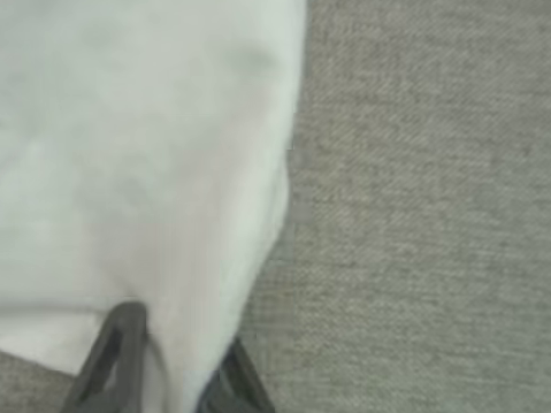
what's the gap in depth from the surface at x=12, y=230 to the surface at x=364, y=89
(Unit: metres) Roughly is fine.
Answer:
0.02 m
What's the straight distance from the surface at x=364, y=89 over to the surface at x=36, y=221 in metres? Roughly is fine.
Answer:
0.06 m
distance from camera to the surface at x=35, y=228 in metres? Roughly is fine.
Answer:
0.09 m
